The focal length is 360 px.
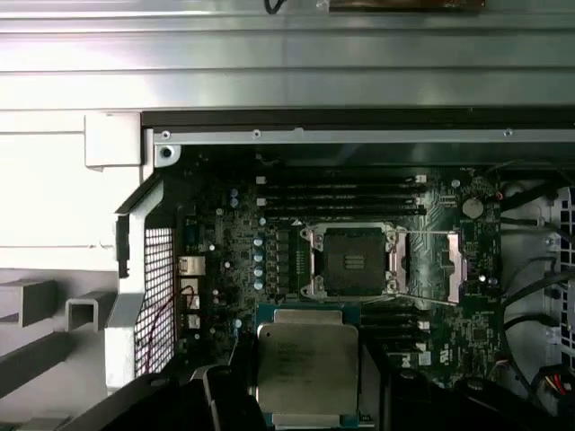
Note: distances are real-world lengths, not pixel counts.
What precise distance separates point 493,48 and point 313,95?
0.190 metres

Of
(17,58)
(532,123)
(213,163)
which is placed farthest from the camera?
(17,58)

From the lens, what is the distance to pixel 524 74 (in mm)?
358

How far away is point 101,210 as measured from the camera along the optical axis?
365 millimetres

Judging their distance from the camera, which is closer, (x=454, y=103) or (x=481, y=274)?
(x=481, y=274)

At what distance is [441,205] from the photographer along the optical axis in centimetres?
34.2

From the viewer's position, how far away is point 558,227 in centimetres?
34.5

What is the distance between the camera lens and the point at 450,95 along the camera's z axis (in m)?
0.360

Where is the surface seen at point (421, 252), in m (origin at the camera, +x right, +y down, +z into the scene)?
(0.131, 0.029, 0.342)

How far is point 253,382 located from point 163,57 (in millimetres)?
338

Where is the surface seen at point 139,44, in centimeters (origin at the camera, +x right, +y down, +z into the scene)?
(-15.0, -18.3, 36.3)

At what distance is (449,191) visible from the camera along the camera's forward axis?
1.123 feet

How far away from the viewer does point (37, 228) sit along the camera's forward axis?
36.7 centimetres

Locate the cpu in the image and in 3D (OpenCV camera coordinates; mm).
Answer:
(306, 366), at (9, 59, 145)

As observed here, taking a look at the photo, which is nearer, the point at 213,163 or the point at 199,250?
the point at 213,163

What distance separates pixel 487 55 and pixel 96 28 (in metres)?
0.402

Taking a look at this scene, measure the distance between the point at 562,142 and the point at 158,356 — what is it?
0.296 m

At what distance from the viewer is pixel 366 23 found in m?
0.359
